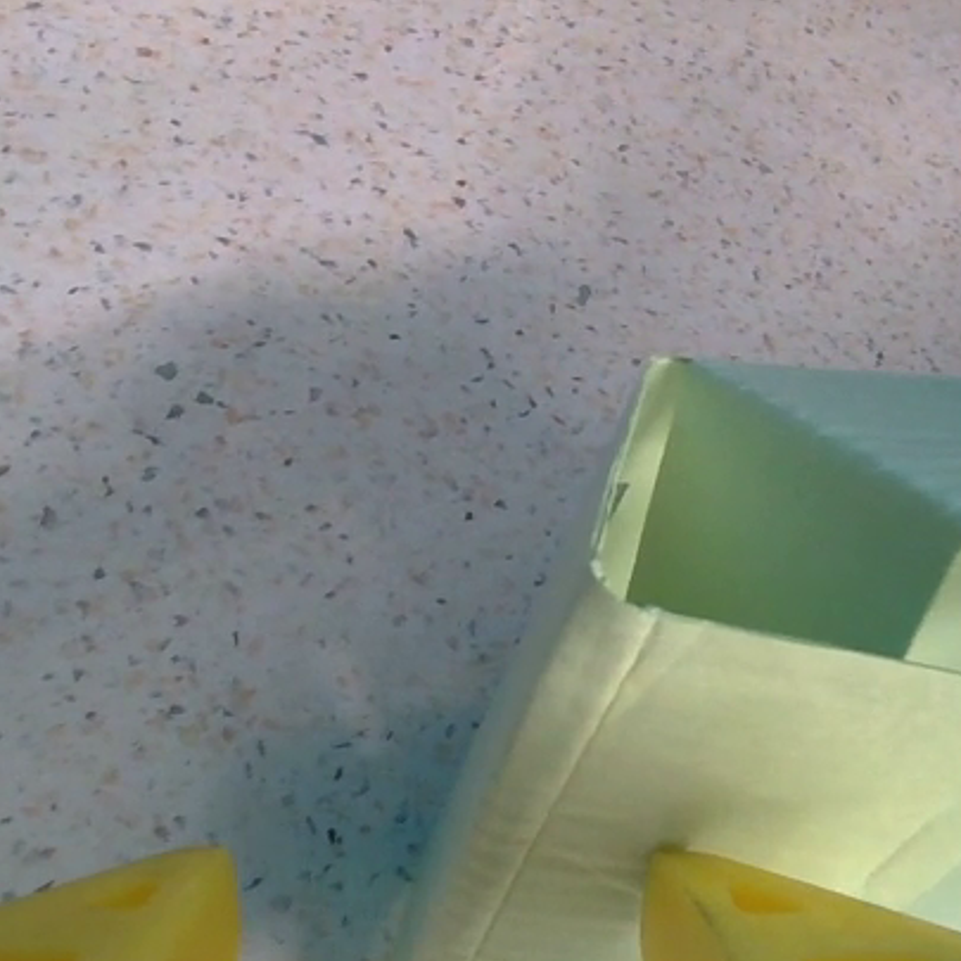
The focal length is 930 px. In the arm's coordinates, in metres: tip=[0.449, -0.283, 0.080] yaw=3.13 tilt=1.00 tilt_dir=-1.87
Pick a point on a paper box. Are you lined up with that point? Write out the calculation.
Paper box: at (713, 751)
Where the gripper would land if lowered straight down: (439, 898)
Gap right in the image ≈ 0.015 m
Gap up in the image ≈ 0.010 m
Image right, in the arm's axes = (cos(yaw), sin(yaw)) = (cos(3.13), sin(3.13)) = (-1.000, 0.012)
Image up, in the arm's axes = (-sin(yaw), cos(yaw)) = (-0.012, -1.000)
Move = gap right · image right + gap up · image up = 0.015 · (-1.000, 0.012) + 0.010 · (-0.012, -1.000) = (-0.015, -0.010) m
New position = tip + move = (0.449, -0.283) + (-0.015, -0.010) = (0.434, -0.293) m
Distance to move = √((-0.015)² + (-0.010)²) = 0.018 m
Lined up (within 0.02 m)? 0.018 < 0.02, so yes
